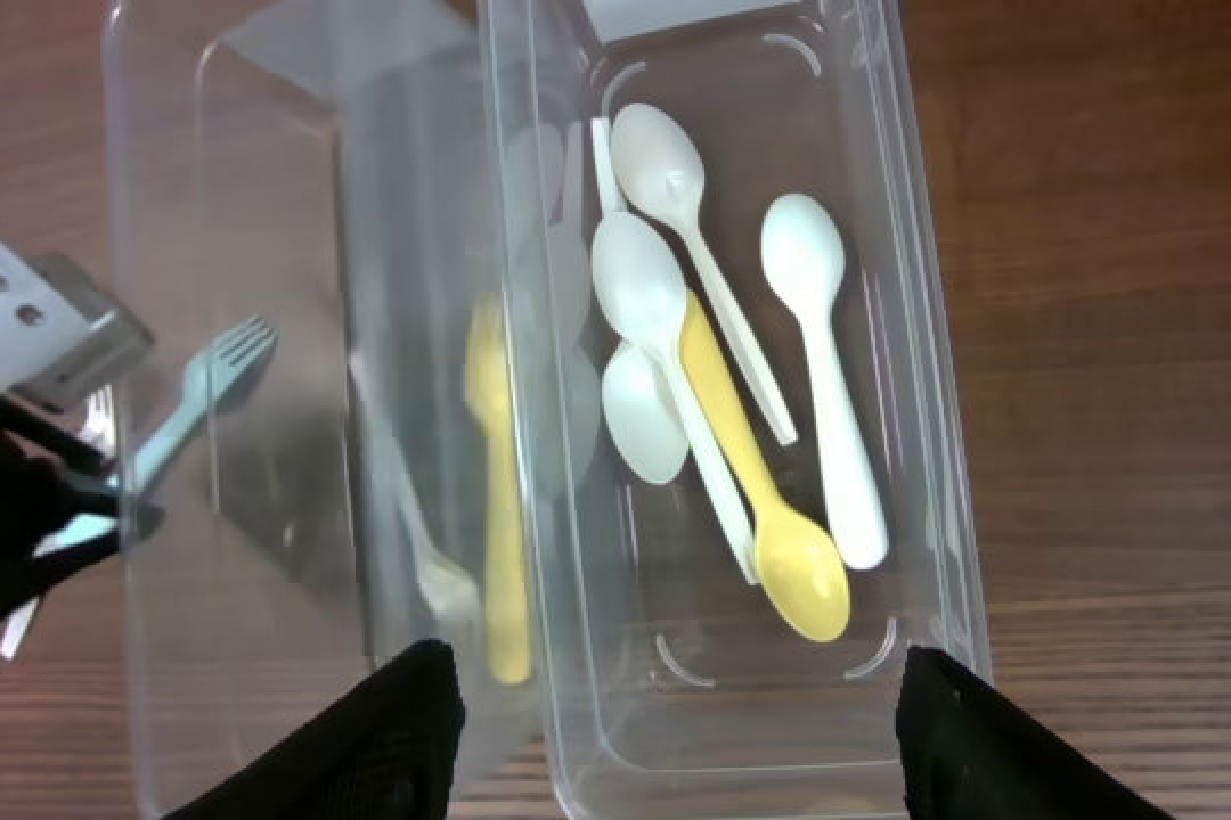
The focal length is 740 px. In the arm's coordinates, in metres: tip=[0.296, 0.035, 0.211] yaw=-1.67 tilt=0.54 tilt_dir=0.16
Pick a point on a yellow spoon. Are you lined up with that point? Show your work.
Yellow spoon: at (751, 493)
Where the gripper would land: (756, 539)
Error right in the picture ≈ -0.003 m
Error up in the picture ≈ 0.019 m
Picture right, in the arm's axes = (cos(yaw), sin(yaw)) = (cos(-1.67), sin(-1.67)) = (-0.099, -0.995)
Picture up, in the arm's axes = (-sin(yaw), cos(yaw)) = (0.995, -0.099)
Move = error right * picture right + error up * picture up = -0.003 * (-0.099, -0.995) + 0.019 * (0.995, -0.099) = (0.019, 0.001) m
New position = tip + move = (0.296, 0.035) + (0.019, 0.001) = (0.315, 0.036) m
Length of the move = sqrt(0.019^2 + 0.001^2) = 0.019 m
Lined up (within 0.02 m)? 0.019 < 0.02, so yes
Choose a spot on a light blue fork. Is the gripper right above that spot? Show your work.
Light blue fork: at (194, 390)
Where the gripper would land: (756, 539)
Error right in the picture ≈ -0.279 m
Error up in the picture ≈ 0.066 m
Picture right, in the arm's axes = (cos(yaw), sin(yaw)) = (cos(-1.67), sin(-1.67)) = (-0.099, -0.995)
Picture up, in the arm's axes = (-sin(yaw), cos(yaw)) = (0.995, -0.099)
Move = error right * picture right + error up * picture up = -0.279 * (-0.099, -0.995) + 0.066 * (0.995, -0.099) = (0.093, 0.271) m
New position = tip + move = (0.296, 0.035) + (0.093, 0.271) = (0.389, 0.306) m
Length of the move = sqrt(0.093^2 + 0.271^2) = 0.287 m
Lined up (within 0.02 m)? 0.287 >= 0.02, so no
